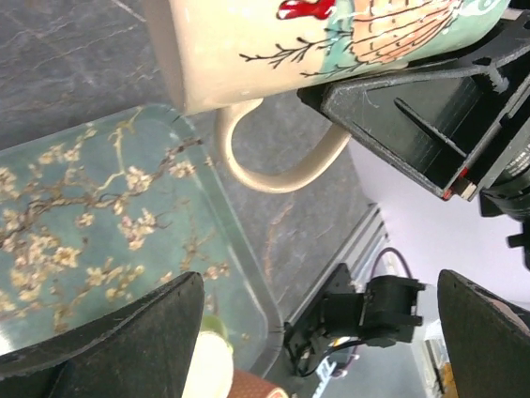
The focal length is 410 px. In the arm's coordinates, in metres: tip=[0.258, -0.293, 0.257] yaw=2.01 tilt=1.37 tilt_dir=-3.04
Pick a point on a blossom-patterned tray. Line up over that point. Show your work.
Blossom-patterned tray: pixel (67, 221)
Spot straight below the gripper: (18, 310)
Error right in the image ≈ 0.019 m
Error up in the image ≈ 0.068 m
Image right, in the arm's axes = (cos(yaw), sin(yaw)) = (cos(2.01), sin(2.01)) = (-0.425, 0.905)
Image up, in the arm's axes = (-sin(yaw), cos(yaw)) = (-0.905, -0.425)
Move = error right × image right + error up × image up = 0.019 × (-0.425, 0.905) + 0.068 × (-0.905, -0.425) = (-0.070, -0.012) m
New position = tip + move = (0.258, -0.293) + (-0.070, -0.012) = (0.188, -0.305) m
Length of the move = √((-0.070)² + (-0.012)²) = 0.071 m
Lined up already (within 0.02 m)? 0.071 ≥ 0.02, so no
